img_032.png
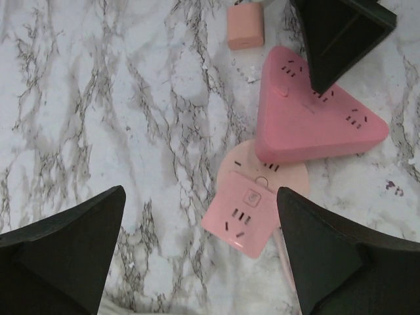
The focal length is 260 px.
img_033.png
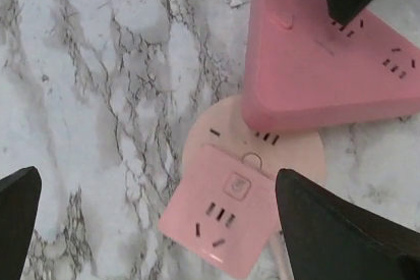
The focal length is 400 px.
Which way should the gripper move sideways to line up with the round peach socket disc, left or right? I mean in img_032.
right
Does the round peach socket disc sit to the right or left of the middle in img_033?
right
